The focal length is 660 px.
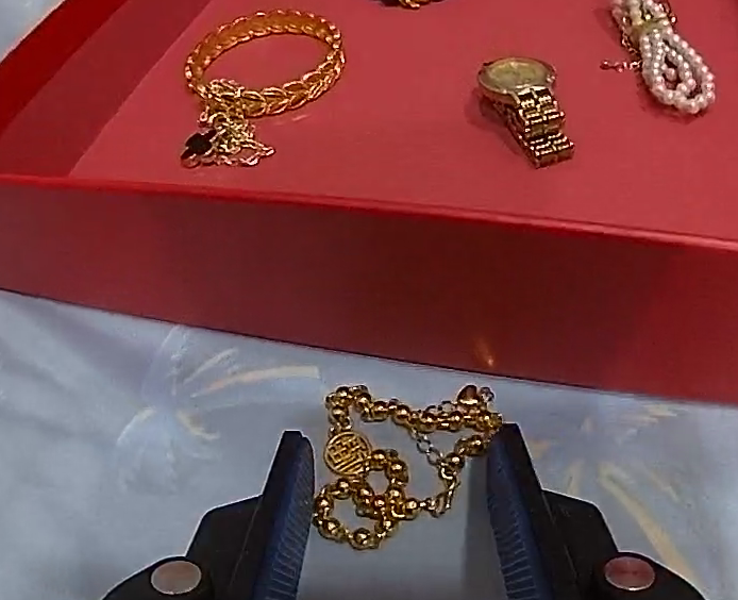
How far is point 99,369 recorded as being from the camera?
15.4cm

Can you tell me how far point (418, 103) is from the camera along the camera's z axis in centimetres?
19.8

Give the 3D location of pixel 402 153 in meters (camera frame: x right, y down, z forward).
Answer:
(0.009, -0.042, 0.185)

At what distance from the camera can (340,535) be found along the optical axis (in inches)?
4.78

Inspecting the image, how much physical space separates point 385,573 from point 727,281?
0.080 m

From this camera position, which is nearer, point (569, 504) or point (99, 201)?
point (569, 504)

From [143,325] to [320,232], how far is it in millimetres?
71

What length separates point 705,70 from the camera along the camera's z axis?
17.6 cm

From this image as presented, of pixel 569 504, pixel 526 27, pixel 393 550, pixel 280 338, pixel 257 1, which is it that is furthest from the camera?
pixel 257 1

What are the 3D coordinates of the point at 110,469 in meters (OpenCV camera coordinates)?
(-0.058, 0.038, 0.137)

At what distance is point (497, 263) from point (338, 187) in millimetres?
84

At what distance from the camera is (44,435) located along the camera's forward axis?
0.474 ft

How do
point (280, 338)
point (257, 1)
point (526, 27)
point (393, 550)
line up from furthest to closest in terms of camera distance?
point (257, 1)
point (526, 27)
point (280, 338)
point (393, 550)

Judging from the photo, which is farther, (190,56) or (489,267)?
(190,56)

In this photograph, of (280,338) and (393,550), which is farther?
(280,338)

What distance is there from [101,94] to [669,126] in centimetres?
18.9

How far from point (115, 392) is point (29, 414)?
1.00 inches

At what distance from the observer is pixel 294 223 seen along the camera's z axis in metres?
0.112

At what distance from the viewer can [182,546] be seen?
12.4cm

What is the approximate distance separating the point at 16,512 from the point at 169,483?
1.61 inches

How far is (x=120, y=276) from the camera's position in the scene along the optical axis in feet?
0.478

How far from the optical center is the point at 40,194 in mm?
128

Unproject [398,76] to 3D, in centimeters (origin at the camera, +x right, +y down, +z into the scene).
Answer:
(0.9, -7.4, 20.9)
